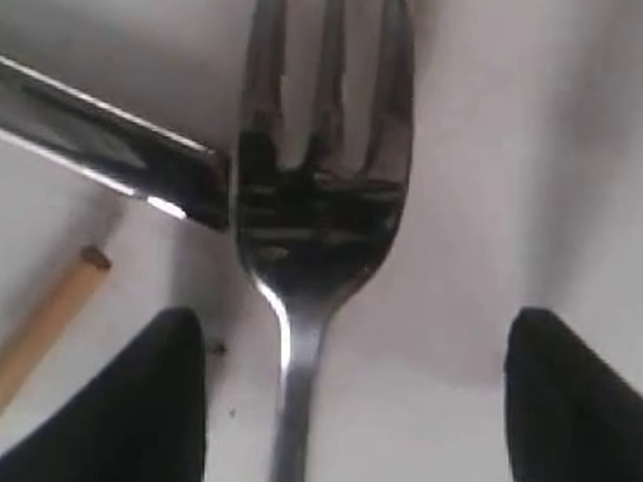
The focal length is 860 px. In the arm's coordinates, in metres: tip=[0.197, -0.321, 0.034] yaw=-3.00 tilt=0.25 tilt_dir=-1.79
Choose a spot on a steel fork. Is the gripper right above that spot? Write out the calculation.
Steel fork: at (315, 224)
Where the gripper would land: (352, 354)
Offset right in the image ≈ -0.006 m
Offset up in the image ≈ 0.021 m
Image right, in the arm's axes = (cos(yaw), sin(yaw)) = (cos(-3.00), sin(-3.00)) = (-0.990, -0.141)
Image up, in the arm's axes = (-sin(yaw), cos(yaw)) = (0.141, -0.990)
Move = offset right · image right + offset up · image up = -0.006 · (-0.990, -0.141) + 0.021 · (0.141, -0.990) = (0.009, -0.020) m
New position = tip + move = (0.197, -0.321) + (0.009, -0.020) = (0.206, -0.341) m
Length of the move = √(0.009² + (-0.020)²) = 0.022 m
Lined up (within 0.02 m)? 0.022 ≥ 0.02, so no
